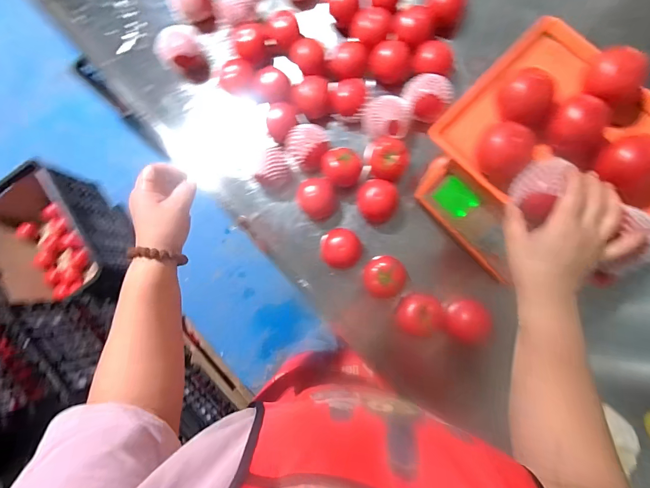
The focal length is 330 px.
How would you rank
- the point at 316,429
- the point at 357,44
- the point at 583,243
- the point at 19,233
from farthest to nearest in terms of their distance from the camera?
the point at 19,233
the point at 357,44
the point at 583,243
the point at 316,429

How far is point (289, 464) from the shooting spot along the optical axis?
23.9cm

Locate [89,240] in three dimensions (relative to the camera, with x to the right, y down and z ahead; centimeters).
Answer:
(-82.0, -1.3, 115.2)

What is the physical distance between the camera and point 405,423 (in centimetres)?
30.0

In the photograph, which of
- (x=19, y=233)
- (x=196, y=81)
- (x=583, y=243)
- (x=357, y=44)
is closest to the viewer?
(x=583, y=243)

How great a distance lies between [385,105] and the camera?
0.553 metres

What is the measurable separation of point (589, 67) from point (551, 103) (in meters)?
0.077

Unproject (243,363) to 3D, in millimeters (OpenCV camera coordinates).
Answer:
(-343, 502, 1389)

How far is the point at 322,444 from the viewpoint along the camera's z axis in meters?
0.263

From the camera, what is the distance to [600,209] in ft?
1.149

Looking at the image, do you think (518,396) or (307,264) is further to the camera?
(307,264)

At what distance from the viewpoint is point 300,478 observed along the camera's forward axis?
0.229 metres

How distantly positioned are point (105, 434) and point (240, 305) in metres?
1.171

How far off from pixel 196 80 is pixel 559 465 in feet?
2.640

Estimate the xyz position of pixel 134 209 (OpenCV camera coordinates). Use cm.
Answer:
(-22.2, -4.1, 38.7)

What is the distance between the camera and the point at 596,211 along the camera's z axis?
34.9 cm

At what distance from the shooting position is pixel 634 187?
415 millimetres

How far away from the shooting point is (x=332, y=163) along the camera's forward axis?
1.788 feet

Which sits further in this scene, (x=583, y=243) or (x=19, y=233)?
(x=19, y=233)

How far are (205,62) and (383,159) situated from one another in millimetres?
408

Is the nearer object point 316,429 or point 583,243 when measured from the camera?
point 316,429

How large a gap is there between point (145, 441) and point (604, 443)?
421 mm

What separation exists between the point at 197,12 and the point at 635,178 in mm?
767
